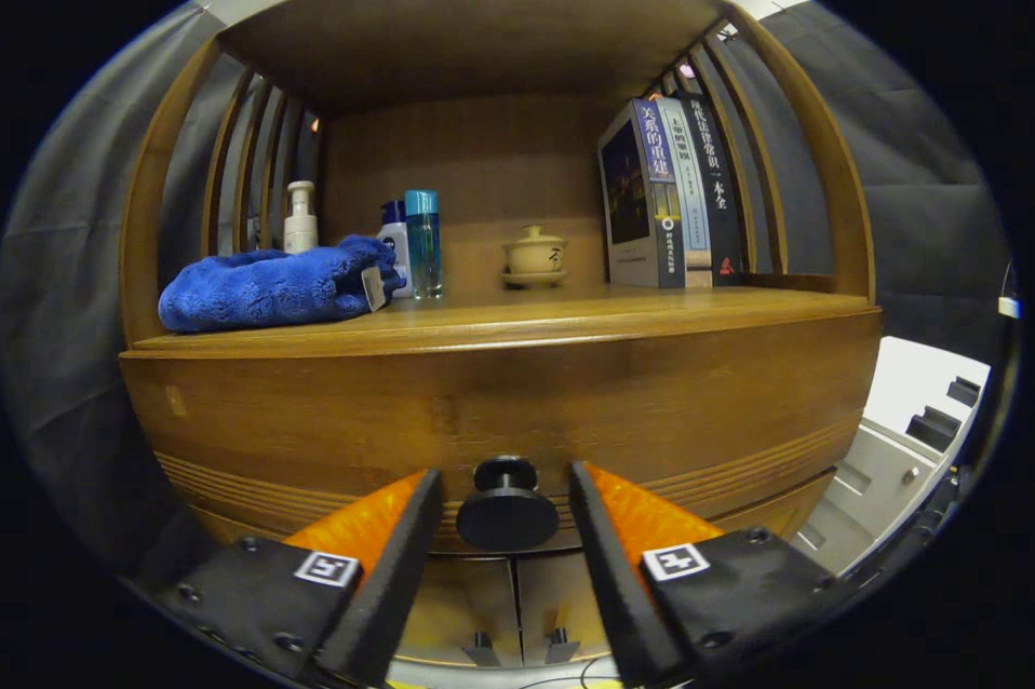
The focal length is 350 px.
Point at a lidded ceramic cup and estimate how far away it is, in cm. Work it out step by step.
Location: (536, 254)
Edges: (506, 257), (563, 255)
Size in pixels = √((563 - 506)² + (257 - 255)²) = 57 px
Physical size ≈ 7.0 cm
Distance from the camera = focal length · physical size / size in pixels = 350 · 7.0 / 57 = 43.0 cm
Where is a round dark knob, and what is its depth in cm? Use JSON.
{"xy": [508, 512], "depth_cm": 12.1}
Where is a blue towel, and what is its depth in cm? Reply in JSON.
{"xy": [278, 286], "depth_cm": 17.8}
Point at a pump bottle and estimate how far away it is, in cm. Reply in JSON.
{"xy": [301, 217], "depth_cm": 37.2}
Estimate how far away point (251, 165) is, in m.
0.28
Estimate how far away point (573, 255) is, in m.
0.50
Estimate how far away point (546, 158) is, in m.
0.47
